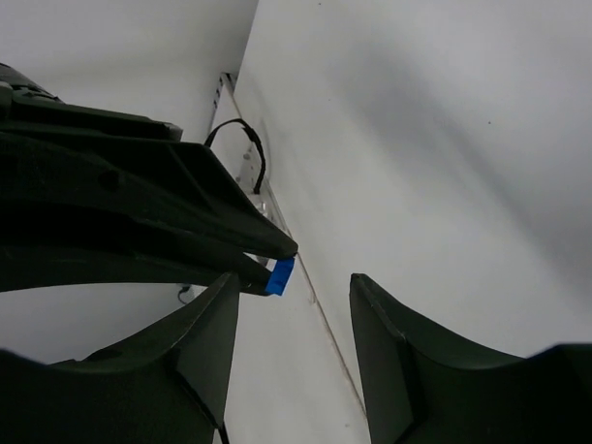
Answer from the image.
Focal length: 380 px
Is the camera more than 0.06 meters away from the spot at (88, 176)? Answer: Yes.
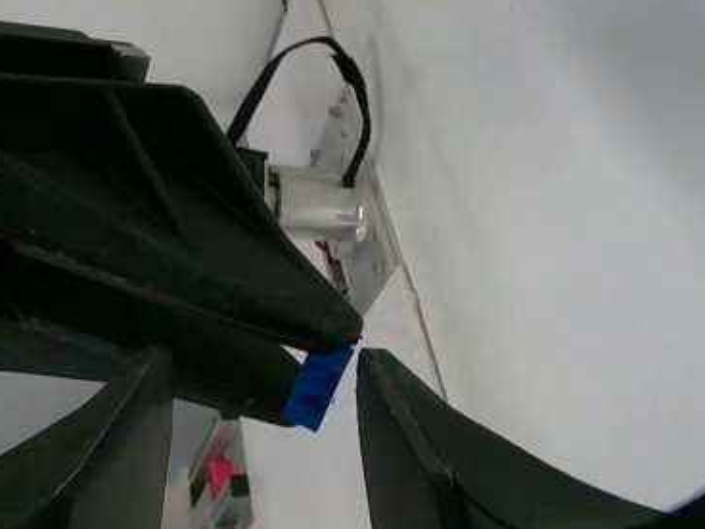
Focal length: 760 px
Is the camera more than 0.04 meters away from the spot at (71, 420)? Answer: Yes.
